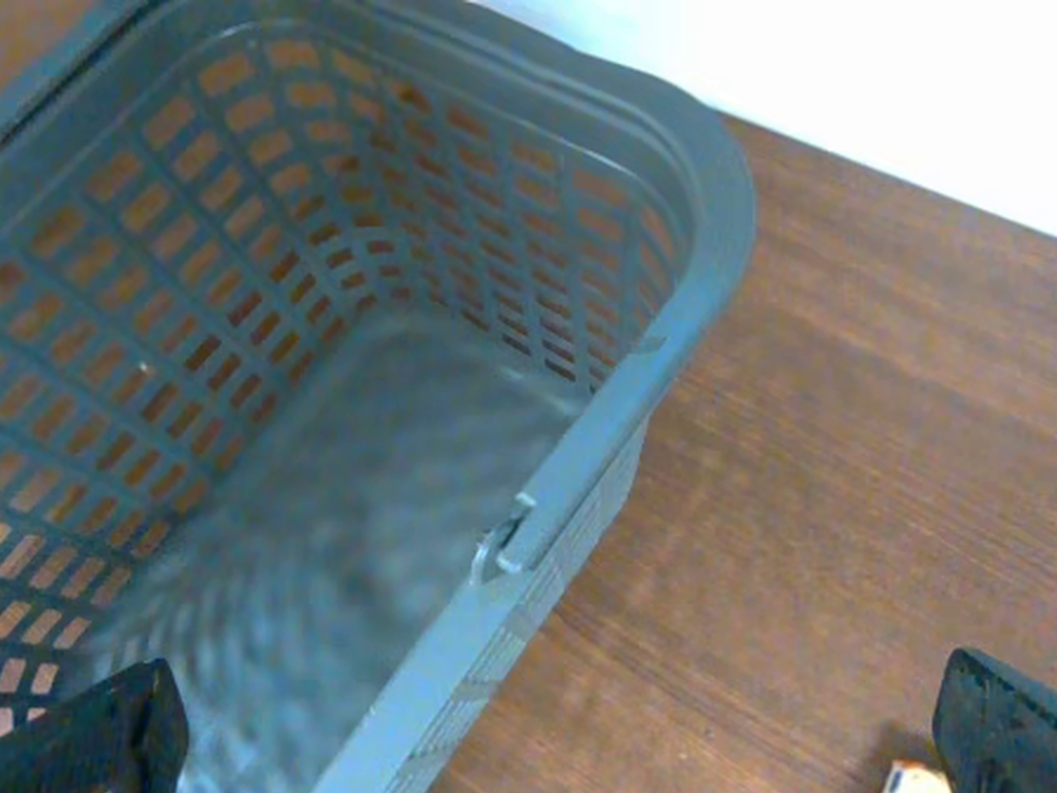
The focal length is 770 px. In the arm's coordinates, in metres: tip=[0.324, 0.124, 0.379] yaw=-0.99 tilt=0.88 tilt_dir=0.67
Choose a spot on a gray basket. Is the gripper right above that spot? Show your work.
Gray basket: at (289, 303)
Going straight down, the gripper lands at: (638, 753)
Offset right in the picture ≈ -0.208 m
Offset up in the picture ≈ 0.259 m
Picture right, in the arm's axes = (cos(yaw), sin(yaw)) = (cos(-0.99), sin(-0.99)) = (0.549, -0.836)
Picture up, in the arm's axes = (-sin(yaw), cos(yaw)) = (0.836, 0.549)
Move = offset right * picture right + offset up * picture up = -0.208 * (0.549, -0.836) + 0.259 * (0.836, 0.549) = (0.102, 0.316) m
Goal = tip + move = (0.324, 0.124) + (0.102, 0.316) = (0.426, 0.440) m
Length of the move = sqrt(0.102^2 + 0.316^2) = 0.332 m
Lined up (within 0.02 m)? 0.332 >= 0.02, so no
